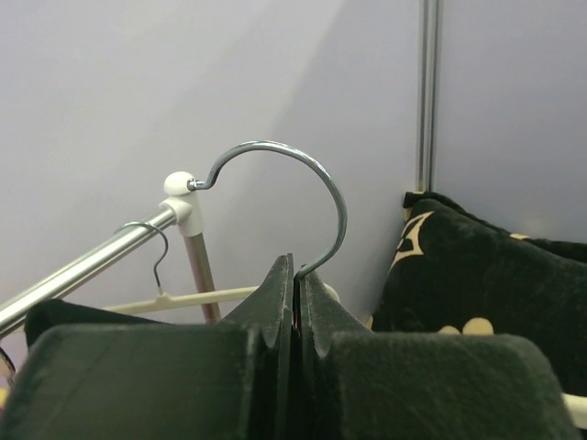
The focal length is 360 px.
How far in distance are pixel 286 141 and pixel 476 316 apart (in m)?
0.41

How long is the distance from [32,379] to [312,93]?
2.013ft

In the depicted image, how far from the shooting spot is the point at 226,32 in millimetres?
488

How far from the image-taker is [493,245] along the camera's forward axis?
1.994 ft

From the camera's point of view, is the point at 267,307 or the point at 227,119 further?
the point at 227,119

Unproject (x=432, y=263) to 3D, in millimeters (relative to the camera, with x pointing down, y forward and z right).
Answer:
(73, 650, 242)

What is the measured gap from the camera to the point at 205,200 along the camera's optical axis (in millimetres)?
550

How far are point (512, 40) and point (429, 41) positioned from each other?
0.15m

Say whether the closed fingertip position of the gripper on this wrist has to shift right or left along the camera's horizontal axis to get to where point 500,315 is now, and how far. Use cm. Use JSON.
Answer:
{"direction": "right", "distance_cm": 30.3}

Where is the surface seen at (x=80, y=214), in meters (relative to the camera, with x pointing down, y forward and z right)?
(-0.011, 0.457, -0.282)

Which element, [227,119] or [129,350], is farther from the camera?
[227,119]

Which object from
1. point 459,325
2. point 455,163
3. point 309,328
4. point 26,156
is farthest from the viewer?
point 455,163

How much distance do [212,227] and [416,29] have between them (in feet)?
1.75

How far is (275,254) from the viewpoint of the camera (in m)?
0.66

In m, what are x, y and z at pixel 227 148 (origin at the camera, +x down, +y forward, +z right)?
(-0.113, 0.544, -0.109)

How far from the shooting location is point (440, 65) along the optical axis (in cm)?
69.6

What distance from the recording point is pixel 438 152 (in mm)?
778

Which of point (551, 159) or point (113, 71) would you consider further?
point (551, 159)

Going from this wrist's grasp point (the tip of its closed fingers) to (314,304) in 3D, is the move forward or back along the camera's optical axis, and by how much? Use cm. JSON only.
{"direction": "back", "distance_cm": 5.6}

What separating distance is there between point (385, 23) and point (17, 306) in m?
0.67

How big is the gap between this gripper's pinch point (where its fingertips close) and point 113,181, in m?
0.41

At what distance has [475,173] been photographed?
2.385 feet

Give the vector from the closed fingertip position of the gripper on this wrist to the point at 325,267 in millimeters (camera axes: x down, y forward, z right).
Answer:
(73, 599, 55)

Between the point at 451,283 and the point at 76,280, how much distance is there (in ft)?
1.80

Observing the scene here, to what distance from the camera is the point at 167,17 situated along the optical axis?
44.3cm

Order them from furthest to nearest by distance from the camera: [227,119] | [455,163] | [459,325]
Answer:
[455,163]
[459,325]
[227,119]

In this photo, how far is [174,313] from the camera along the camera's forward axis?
582 mm
